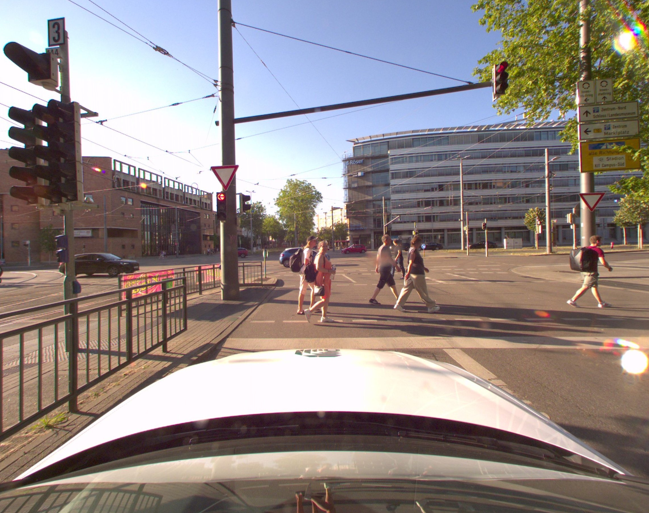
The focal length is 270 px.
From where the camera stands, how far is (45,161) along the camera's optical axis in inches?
148

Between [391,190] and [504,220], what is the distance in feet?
78.7

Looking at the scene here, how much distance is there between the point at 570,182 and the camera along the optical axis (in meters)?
59.2

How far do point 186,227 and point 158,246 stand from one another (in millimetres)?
10133

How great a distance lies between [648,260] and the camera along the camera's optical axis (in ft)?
59.4

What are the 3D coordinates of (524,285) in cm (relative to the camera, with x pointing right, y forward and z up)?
(711, 1015, -100)

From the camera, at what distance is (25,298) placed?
31.7 ft

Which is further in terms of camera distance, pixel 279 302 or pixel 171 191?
pixel 171 191

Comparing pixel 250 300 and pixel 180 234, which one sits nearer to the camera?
pixel 250 300

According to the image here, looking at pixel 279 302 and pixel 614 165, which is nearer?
pixel 279 302

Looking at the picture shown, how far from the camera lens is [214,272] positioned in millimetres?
9850

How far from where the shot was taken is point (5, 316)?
6.05ft

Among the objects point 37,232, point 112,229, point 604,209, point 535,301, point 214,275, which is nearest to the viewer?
point 535,301

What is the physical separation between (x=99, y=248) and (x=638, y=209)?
256 ft

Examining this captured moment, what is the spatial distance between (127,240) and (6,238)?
63.4 feet

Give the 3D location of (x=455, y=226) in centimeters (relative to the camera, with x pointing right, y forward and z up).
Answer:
(2776, 5957, 650)

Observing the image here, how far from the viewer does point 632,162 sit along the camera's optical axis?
427 inches

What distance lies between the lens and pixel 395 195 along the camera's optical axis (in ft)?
199

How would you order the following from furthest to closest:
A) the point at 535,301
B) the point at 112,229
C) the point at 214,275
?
1. the point at 112,229
2. the point at 214,275
3. the point at 535,301

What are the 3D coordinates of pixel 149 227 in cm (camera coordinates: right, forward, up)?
(-4049, 6150, 664)

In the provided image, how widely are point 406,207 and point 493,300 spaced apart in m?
55.8

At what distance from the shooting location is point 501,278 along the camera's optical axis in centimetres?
1222

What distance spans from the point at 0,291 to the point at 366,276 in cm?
1667
